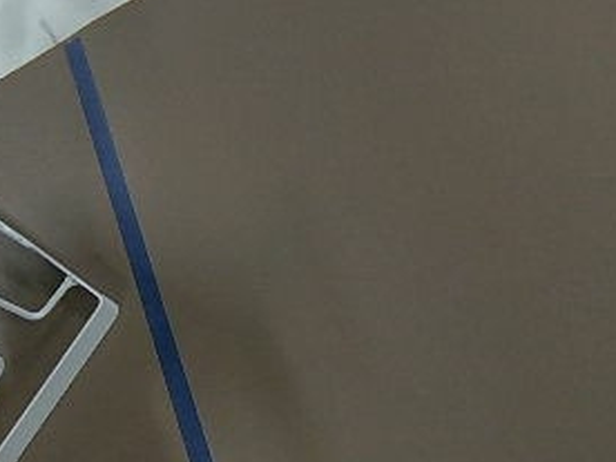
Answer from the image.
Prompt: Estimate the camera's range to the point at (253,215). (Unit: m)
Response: It's 0.470 m away.

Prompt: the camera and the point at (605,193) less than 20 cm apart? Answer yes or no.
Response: No.

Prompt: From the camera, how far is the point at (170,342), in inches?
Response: Depth: 18.2 in.

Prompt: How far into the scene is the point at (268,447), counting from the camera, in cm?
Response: I'd say 42.3 cm.

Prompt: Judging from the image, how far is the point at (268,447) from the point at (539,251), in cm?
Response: About 13.6 cm.

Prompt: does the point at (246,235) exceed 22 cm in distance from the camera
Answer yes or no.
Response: Yes.

